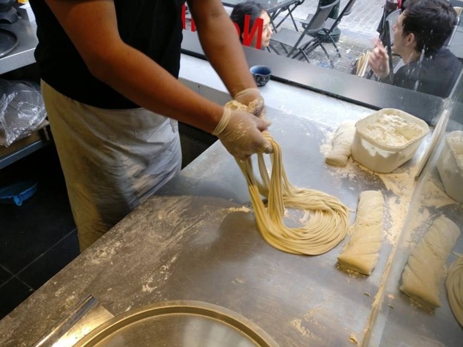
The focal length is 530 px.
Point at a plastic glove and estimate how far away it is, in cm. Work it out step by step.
Pixel: (242, 133)
Edge pixels: (220, 120), (272, 151)
Apparent span = √((272 - 220)² + (151 - 120)²) = 61 px
Physical span ≈ 13.3 cm
Depth = focal length · physical span / apparent span = 530 · 13.3 / 61 = 115.6 cm
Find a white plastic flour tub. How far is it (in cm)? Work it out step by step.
Pixel: (382, 151)
Edge pixels: (352, 155), (428, 128)
Apparent span = √((428 - 352)² + (155 - 128)²) = 81 px
Physical span ≈ 21.4 cm
Depth = focal length · physical span / apparent span = 530 · 21.4 / 81 = 140.0 cm
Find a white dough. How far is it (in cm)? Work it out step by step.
Pixel: (365, 234)
Edge pixels: (357, 271), (375, 191)
Apparent span = √((375 - 357)² + (271 - 191)²) = 82 px
Physical span ≈ 18.9 cm
Depth = focal length · physical span / apparent span = 530 · 18.9 / 82 = 122.2 cm
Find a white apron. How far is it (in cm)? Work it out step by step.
Pixel: (110, 158)
Edge pixels: (42, 81), (131, 210)
Apparent span = √((131 - 42)² + (210 - 81)²) = 157 px
Physical span ≈ 40.1 cm
Depth = focal length · physical span / apparent span = 530 · 40.1 / 157 = 135.4 cm
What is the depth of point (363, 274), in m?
1.162
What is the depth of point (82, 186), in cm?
138.5
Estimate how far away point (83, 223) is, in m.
1.456
